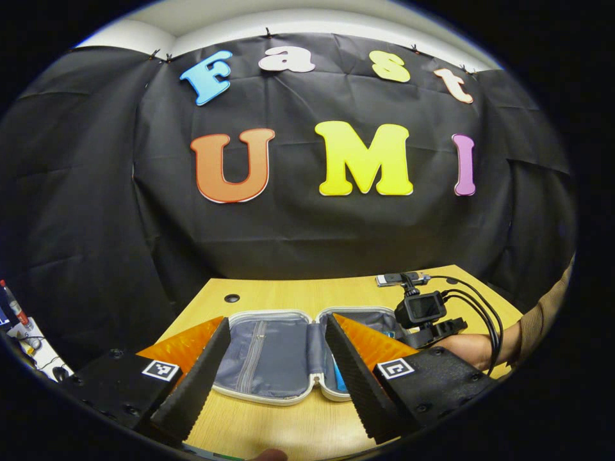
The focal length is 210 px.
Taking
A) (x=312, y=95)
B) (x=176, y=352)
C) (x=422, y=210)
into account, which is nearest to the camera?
(x=176, y=352)

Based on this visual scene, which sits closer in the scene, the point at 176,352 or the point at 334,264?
the point at 176,352

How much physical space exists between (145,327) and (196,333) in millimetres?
802

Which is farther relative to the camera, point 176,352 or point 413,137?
point 413,137

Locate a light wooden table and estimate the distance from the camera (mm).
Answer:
(283, 291), 634 mm

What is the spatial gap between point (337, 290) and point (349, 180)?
411mm

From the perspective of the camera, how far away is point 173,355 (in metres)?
0.068

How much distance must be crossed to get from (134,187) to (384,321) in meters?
0.927

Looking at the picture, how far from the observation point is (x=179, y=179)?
594mm

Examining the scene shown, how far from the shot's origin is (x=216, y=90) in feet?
1.760

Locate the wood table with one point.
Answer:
[283, 425]

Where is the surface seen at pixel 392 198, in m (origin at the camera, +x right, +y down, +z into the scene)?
(0.297, -0.126, 0.655)

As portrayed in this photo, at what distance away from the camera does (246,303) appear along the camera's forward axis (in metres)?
0.552

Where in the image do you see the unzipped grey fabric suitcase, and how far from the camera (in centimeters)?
(264, 355), 30.8 centimeters

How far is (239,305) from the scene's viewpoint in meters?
0.540

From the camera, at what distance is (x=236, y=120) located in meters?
0.581

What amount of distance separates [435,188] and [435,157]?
0.138 metres

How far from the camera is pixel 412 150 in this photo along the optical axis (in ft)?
2.003

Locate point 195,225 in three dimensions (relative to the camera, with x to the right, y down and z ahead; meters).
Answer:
(-0.405, -0.021, 0.653)

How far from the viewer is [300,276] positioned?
2.364 ft
